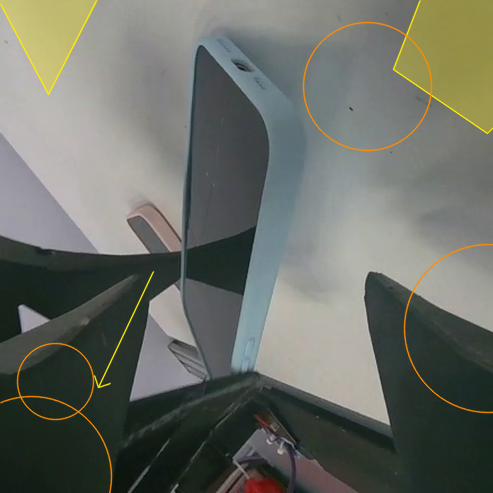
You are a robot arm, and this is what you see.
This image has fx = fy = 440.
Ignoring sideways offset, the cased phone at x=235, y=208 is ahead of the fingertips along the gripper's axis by 1 inch.
